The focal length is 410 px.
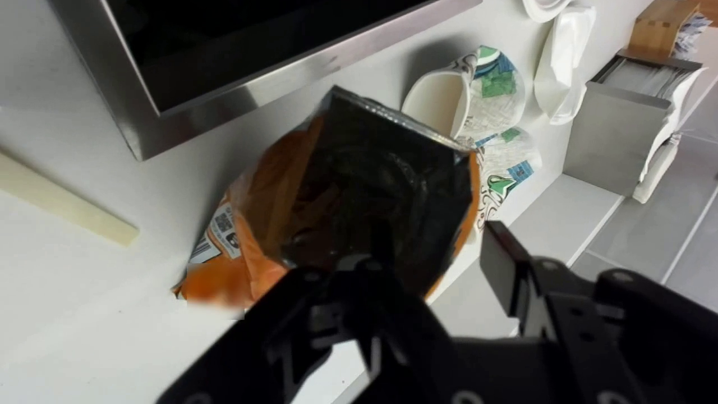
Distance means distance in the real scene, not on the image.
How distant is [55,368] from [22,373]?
14 millimetres

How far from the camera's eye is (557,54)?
44.9 cm

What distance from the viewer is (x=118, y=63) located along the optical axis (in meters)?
0.170

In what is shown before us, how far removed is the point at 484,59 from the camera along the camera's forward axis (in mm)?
331

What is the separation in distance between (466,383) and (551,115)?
1.517 ft

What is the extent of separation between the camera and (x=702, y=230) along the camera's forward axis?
0.609m

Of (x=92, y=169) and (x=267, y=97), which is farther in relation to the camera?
(x=267, y=97)

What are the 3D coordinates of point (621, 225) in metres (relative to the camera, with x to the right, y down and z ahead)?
(0.397, 0.034, 0.630)

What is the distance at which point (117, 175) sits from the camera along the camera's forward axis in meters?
0.190

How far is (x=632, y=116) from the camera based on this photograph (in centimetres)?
57.0

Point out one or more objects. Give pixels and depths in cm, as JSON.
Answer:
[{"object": "bag", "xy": [392, 168], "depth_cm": 15.6}]

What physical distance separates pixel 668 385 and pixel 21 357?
25.6 centimetres

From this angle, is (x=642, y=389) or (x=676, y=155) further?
(x=676, y=155)

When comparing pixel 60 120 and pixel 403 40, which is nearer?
pixel 60 120

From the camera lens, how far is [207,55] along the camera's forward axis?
0.200 metres

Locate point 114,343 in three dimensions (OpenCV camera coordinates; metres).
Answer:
(-0.137, 0.077, 0.228)

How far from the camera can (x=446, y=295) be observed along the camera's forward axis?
21.58 inches

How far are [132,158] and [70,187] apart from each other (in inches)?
1.09
